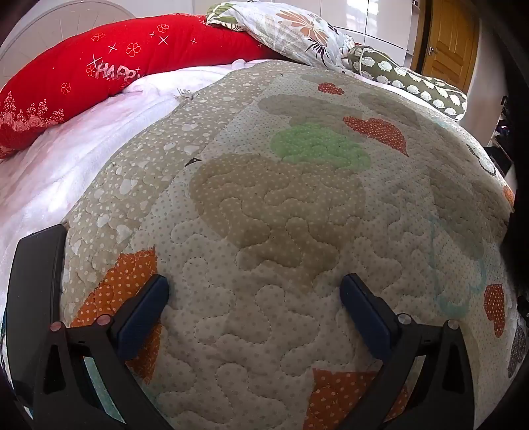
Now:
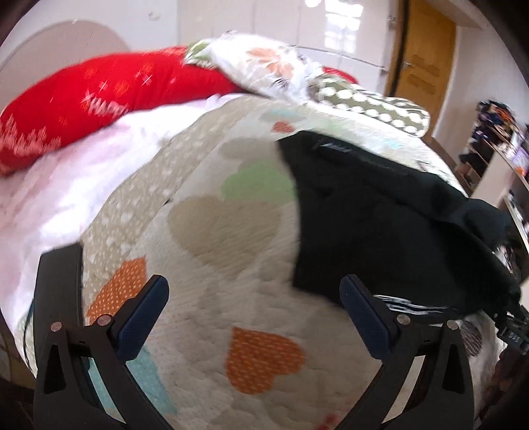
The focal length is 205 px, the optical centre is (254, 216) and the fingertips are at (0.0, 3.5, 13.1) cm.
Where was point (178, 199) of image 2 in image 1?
[208, 158]
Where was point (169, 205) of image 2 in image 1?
[193, 166]
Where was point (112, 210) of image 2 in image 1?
[110, 177]
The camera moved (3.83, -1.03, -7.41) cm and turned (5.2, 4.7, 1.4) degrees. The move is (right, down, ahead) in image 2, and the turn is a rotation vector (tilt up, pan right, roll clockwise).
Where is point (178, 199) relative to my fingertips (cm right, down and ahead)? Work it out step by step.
Same point in image 1: (208, 158)
Lens distortion: small
With the camera's turn undone = (208, 158) rotated by (-5.2, -4.7, -1.4) degrees = (190, 178)
Disparity in y = 178 − 199 = -21 px
Pixels from centre = 178 − 216 = -38 px
Depth = (focal length × move down − pixels from centre × move ahead) ÷ disparity = (205 × (-1.03) − (-38) × (-7.41)) ÷ (-21) = (-211.15 − 281.58) ÷ (-21) = -492.73 ÷ (-21) = 23.5 cm
Right of the camera ≈ -9.2 cm
Down from the camera ≈ -2.0 cm
From the fingertips = (right, down, depth) − fingertips = (-9.2, -2.0, 23.5) − (0.0, 3.5, 13.1) = (-9.2, -5.5, 10.4) cm
Would the fingertips close on that exact spot? no
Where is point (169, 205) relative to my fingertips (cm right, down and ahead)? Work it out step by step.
Same point in image 1: (193, 166)
Lens distortion: small
With the camera's turn undone = (193, 166) rotated by (-5.2, -4.7, -1.4) degrees = (174, 186)
Disparity in y = 186 − 205 = -19 px
Pixels from centre = 186 − 216 = -30 px
Depth = (focal length × move down − pixels from centre × move ahead) ÷ disparity = (205 × (-1.03) − (-30) × (-7.41)) ÷ (-19) = (-211.15 − 222.3) ÷ (-19) = -433.45 ÷ (-19) = 22.8 cm
Right of the camera ≈ -10.1 cm
Down from the camera ≈ -1.3 cm
From the fingertips = (right, down, depth) − fingertips = (-10.1, -1.3, 22.8) − (0.0, 3.5, 13.1) = (-10.1, -4.8, 9.7) cm
Would the fingertips close on that exact spot? no
